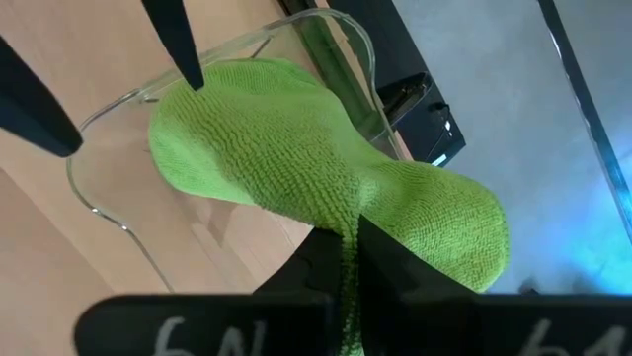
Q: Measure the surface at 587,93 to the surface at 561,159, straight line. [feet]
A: 1.0 ft
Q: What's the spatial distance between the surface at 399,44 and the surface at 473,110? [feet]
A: 2.4 ft
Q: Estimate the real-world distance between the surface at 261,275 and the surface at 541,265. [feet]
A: 5.1 ft
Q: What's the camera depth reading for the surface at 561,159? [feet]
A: 4.5 ft
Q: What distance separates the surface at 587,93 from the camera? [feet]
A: 4.5 ft
